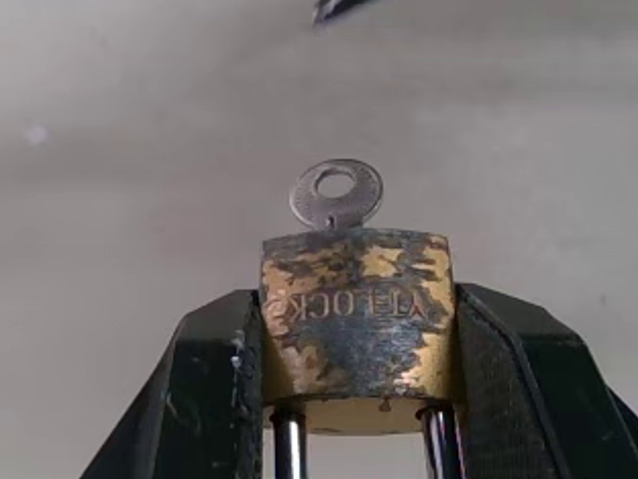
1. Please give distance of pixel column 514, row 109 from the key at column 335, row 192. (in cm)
10.0
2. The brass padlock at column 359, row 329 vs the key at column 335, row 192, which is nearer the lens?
brass padlock
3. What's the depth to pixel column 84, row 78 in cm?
20.3
